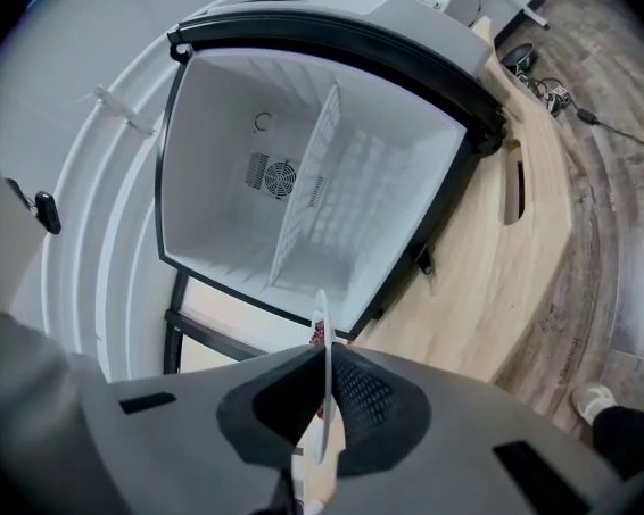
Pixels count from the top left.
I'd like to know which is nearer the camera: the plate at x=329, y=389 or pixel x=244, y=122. The plate at x=329, y=389 is in front.
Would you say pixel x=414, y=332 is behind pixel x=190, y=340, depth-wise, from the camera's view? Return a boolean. false
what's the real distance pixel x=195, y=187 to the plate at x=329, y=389 Just about 41.6 cm.
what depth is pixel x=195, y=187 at Its depth is about 30.5 cm.
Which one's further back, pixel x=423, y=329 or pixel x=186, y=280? That would be pixel x=186, y=280.
